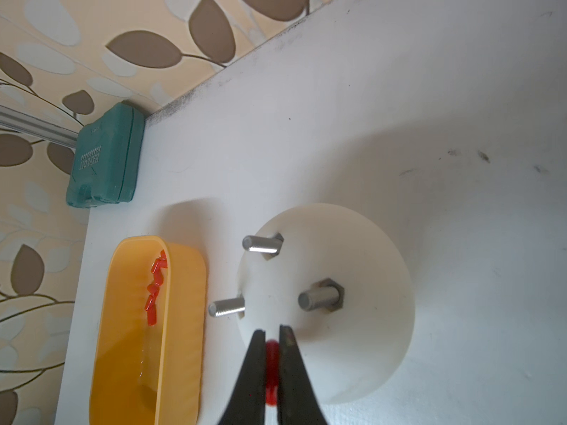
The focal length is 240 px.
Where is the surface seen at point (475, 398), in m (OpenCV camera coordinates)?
(0.127, 0.116, 0.170)

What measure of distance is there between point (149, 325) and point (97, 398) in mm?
99

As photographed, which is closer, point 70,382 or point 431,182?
point 431,182

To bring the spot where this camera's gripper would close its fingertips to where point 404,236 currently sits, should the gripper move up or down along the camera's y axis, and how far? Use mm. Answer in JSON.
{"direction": "up", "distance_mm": 31}

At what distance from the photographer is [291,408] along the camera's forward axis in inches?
2.42

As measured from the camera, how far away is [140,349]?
14.86 inches

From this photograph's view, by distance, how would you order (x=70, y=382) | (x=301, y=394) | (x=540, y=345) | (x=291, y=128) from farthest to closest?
(x=70, y=382)
(x=291, y=128)
(x=540, y=345)
(x=301, y=394)

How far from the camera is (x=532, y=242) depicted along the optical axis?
16.8 centimetres

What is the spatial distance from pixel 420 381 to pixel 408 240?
0.098 meters

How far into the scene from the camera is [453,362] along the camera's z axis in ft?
0.587

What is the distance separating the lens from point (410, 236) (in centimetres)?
20.5

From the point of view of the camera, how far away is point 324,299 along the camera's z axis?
0.352 ft

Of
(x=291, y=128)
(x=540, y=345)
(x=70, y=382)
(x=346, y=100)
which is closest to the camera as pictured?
(x=540, y=345)

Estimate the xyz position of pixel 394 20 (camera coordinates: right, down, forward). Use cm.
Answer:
(11.0, -18.0, 24.3)

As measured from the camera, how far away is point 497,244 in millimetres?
177

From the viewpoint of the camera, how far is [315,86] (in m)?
0.281

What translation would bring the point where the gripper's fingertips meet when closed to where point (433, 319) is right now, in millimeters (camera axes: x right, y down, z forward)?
(118, 26, 93)

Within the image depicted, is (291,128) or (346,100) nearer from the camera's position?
(346,100)

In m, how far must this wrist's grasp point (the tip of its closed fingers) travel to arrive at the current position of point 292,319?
0.023

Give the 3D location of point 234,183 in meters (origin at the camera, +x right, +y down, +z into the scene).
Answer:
(-0.069, -0.039, 0.327)

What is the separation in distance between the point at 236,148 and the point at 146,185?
244 mm

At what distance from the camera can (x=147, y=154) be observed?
477 millimetres

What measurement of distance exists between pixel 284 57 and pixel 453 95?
206 millimetres

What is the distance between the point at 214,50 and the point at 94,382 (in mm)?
497

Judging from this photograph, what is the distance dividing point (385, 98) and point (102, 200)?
522 millimetres

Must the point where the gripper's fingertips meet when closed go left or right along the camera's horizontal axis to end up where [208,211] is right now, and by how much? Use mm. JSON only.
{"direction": "left", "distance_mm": 107}

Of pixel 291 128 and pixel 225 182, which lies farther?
pixel 225 182
